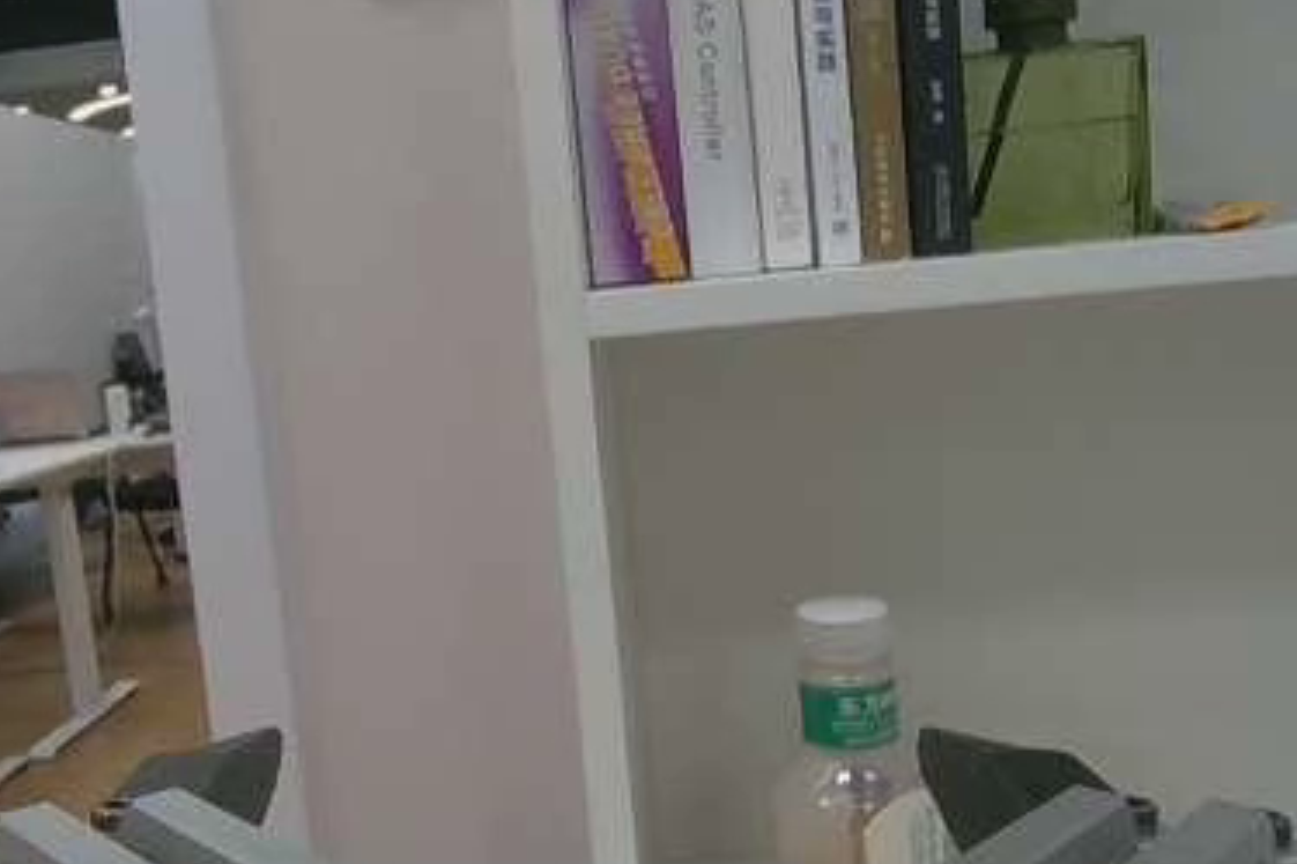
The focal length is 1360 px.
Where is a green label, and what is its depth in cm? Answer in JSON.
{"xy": [847, 716], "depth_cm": 56.5}
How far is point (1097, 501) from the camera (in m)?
0.76
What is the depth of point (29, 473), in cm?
347.4
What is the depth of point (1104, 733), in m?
0.78
